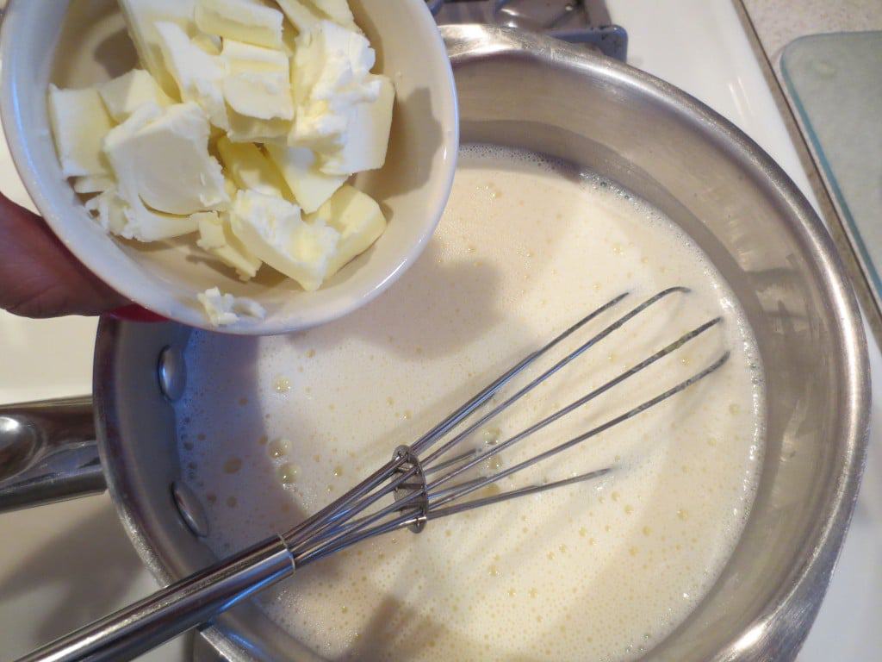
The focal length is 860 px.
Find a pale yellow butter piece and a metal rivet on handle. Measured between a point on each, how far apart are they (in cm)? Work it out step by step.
Pale yellow butter piece: at (329, 84), depth: about 15.2 cm
Metal rivet on handle: at (189, 509), depth: about 20.5 cm
Gap in the image plane: about 9.6 cm
Depth gap = 20.5 - 15.2 = 5.3 cm
Straight-line distance = sqrt(gap in the image plane^2 + depth gap^2) = sqrt(9.6^2 + 5.3^2) = 11.0 cm
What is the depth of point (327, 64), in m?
0.155
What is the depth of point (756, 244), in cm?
22.9
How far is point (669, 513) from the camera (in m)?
0.224
